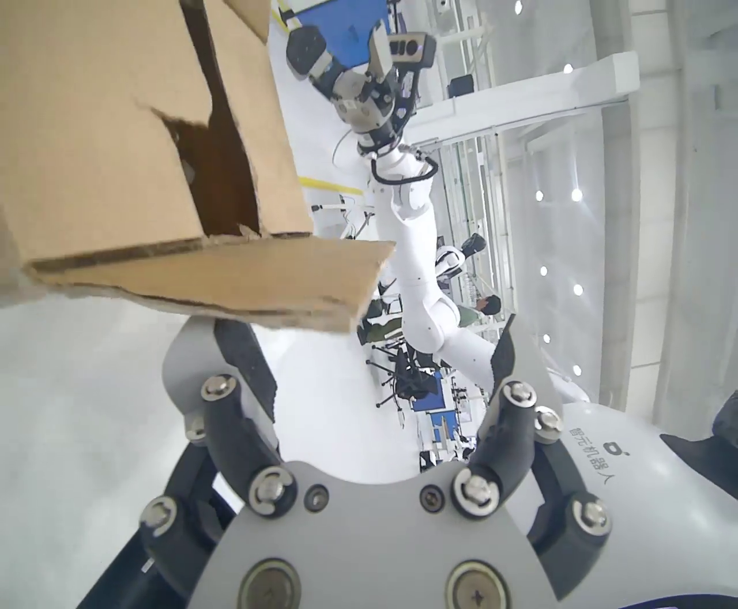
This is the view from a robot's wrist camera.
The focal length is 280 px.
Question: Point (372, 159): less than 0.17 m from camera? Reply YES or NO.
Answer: NO

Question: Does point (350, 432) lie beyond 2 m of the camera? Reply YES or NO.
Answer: YES

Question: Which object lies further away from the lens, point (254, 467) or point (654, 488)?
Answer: Point (654, 488)

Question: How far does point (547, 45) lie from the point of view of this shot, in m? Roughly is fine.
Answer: 4.45 m

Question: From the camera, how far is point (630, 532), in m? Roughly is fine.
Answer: 0.21 m

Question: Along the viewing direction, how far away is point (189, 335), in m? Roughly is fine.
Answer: 0.09 m

